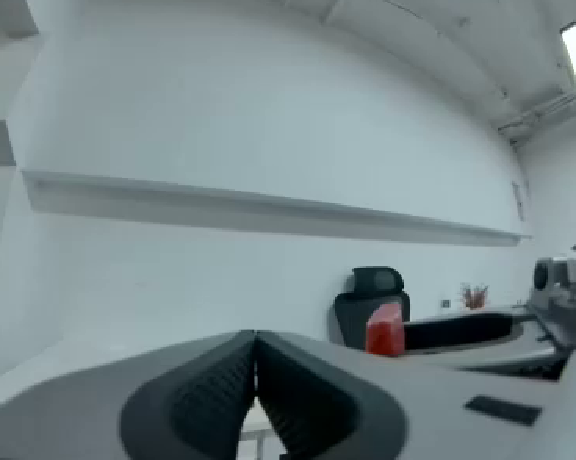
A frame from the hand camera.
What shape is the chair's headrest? A rounded rectangle
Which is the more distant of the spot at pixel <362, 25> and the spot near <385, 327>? The spot at pixel <362, 25>.
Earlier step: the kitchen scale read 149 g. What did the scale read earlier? The scale read 149 g.
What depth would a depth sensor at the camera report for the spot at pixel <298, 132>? Roughly 1.22 m.
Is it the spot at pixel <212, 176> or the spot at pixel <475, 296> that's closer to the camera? The spot at pixel <212, 176>.
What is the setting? It's an indoor room with plain white walls and a high ceiling.
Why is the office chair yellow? It's black, not yellow.
